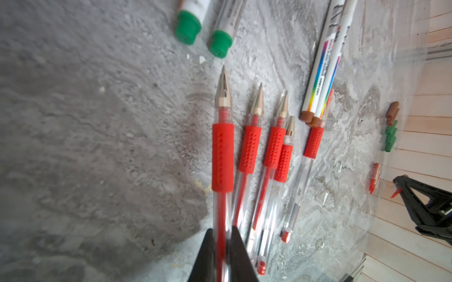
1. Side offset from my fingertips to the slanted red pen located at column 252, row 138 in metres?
0.019m to the right
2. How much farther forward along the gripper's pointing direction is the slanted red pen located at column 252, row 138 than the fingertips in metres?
approximately 0.028m
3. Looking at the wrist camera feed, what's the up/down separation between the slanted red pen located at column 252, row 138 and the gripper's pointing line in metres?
0.046m up
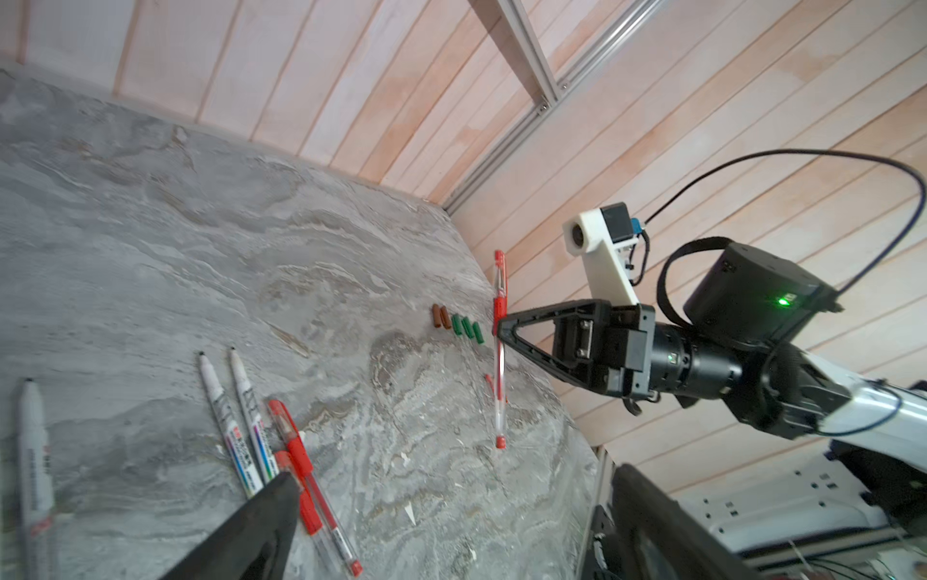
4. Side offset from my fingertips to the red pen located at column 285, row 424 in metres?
0.144m to the left
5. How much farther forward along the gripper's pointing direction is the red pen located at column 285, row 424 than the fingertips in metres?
approximately 0.138m
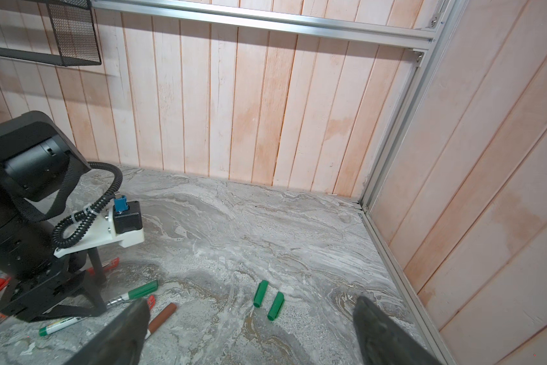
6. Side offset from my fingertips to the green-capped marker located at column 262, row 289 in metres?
0.013m to the right
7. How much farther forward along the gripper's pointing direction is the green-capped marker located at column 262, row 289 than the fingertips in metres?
approximately 0.183m
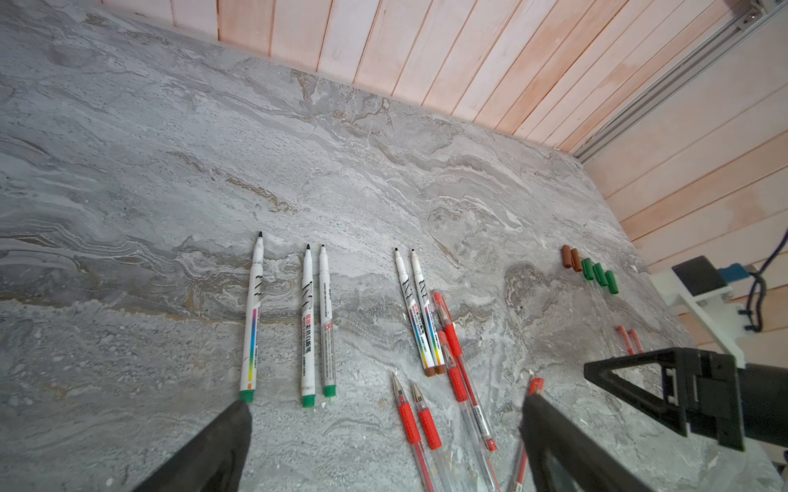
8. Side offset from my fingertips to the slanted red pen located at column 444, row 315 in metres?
0.063m to the right
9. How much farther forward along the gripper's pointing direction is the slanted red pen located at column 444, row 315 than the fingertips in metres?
approximately 0.177m
